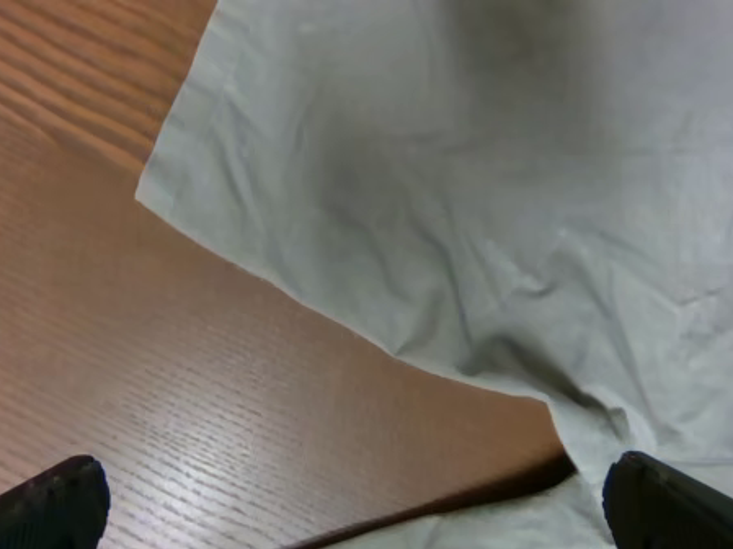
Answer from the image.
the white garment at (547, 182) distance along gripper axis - 7.9 in
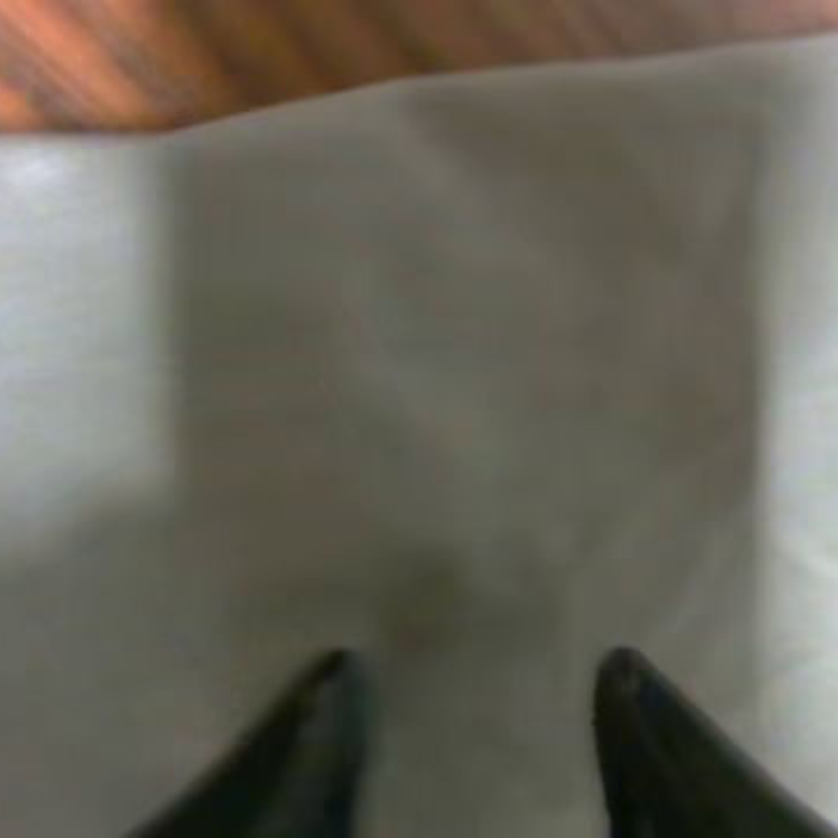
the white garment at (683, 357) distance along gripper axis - 1.7 in
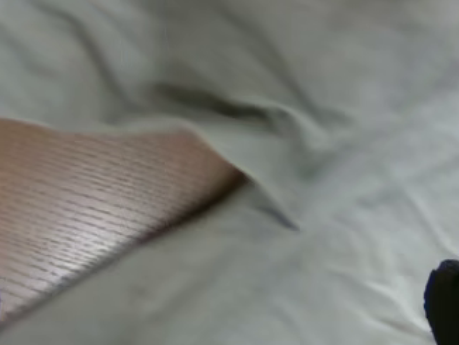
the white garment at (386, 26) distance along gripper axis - 7.0 in
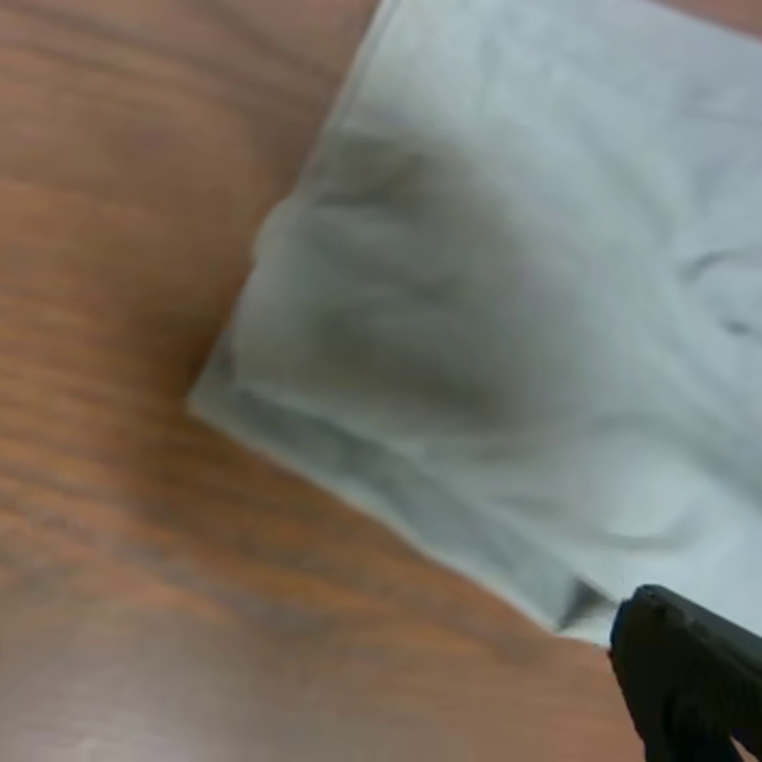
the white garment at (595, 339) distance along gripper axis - 7.0 in
